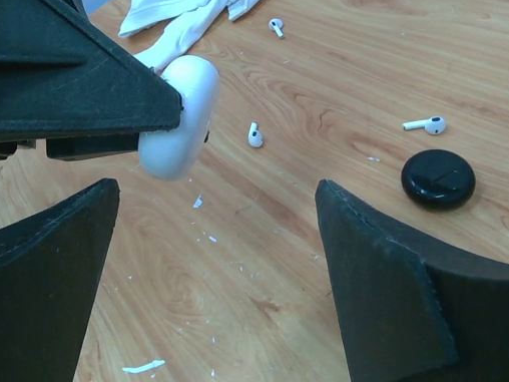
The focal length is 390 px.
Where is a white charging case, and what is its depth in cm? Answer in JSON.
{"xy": [169, 153], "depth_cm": 13.0}
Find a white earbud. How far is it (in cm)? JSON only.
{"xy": [434, 125], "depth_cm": 31.7}
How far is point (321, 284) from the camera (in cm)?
27.8
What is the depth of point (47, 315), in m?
0.10
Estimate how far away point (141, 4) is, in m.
0.56
